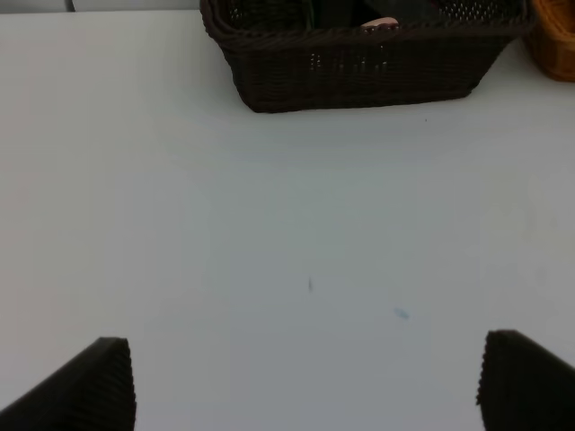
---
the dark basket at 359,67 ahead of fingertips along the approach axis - 0.402 meters.
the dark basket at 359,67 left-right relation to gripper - Right.
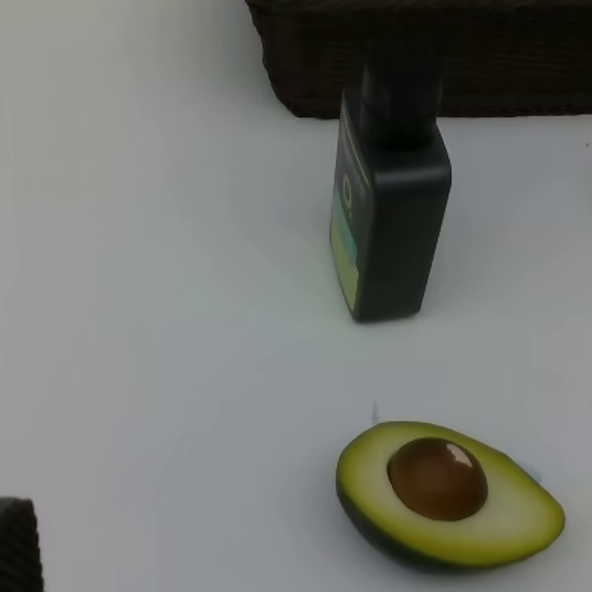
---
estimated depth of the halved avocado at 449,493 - 0.357 meters.
